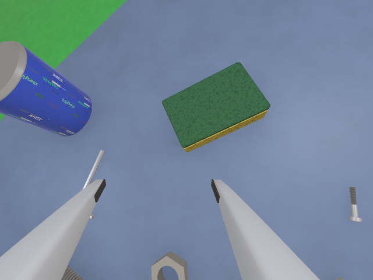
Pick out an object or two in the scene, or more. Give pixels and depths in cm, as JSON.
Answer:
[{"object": "bolt", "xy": [354, 206], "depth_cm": 18.1}, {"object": "hex key", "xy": [92, 173], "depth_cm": 22.8}, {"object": "nut", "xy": [171, 262], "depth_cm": 17.6}, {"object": "sponge", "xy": [215, 106], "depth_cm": 20.0}, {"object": "can", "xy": [28, 90], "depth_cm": 16.4}]

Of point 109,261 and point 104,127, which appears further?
point 104,127

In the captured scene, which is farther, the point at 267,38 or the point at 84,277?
the point at 267,38

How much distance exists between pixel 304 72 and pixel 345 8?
0.091 meters

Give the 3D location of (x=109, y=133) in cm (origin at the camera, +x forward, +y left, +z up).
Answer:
(24.4, 10.8, 0.9)

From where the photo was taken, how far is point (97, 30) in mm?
303

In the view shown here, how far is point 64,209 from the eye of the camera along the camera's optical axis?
0.338ft

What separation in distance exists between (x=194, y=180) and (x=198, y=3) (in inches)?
10.09

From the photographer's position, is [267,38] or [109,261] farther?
[267,38]

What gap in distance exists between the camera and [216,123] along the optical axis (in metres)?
0.195

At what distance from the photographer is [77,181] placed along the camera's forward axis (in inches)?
9.14

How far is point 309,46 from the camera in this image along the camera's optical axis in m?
0.234

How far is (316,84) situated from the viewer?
0.724ft

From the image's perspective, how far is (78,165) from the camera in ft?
0.781

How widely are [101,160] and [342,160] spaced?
0.860 feet

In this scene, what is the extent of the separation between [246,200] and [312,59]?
0.174 metres

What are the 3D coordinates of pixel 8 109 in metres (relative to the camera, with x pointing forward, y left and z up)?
(0.164, 0.178, 0.031)

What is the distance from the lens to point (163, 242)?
0.648 ft
